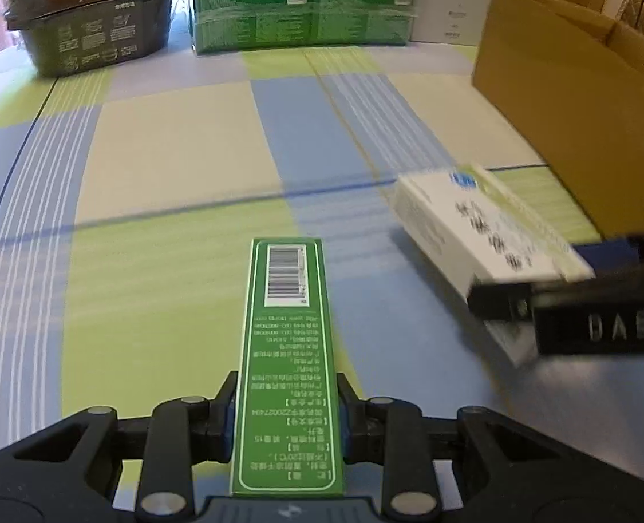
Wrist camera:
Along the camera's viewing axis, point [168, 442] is 7.7 cm out.
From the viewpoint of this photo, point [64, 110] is 33.6 cm away.
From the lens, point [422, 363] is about 20.9 cm away.
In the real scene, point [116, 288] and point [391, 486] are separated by 20.1 cm, point to point.
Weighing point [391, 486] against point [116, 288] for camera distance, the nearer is point [391, 486].
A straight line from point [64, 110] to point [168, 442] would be 38.1 cm long.
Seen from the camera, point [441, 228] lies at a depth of 20.6 cm.
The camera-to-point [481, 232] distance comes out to 19.9 cm.
